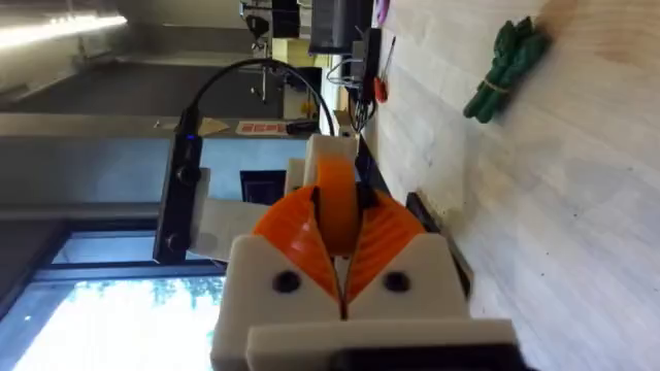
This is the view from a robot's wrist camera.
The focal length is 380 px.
How much distance separates the camera from pixel (x=626, y=288) in m?
0.22 meters

How far from pixel (x=80, y=100) is pixel (x=79, y=271) in m?
2.21 meters

Between pixel (x=73, y=211) and pixel (x=105, y=66), how far is it in m?
2.75 meters

Judging from the image, how far is pixel (x=487, y=132) from pixel (x=180, y=281) in m?
4.14 meters

Pixel (x=105, y=66) — depth in m?
5.70 meters

Estimate how far from the lens pixel (x=487, y=132) is. (Unit: m)
0.37 meters

Check whether the distance from the camera to pixel (x=79, y=271) exceeds 9 meters. Answer yes or no.
no

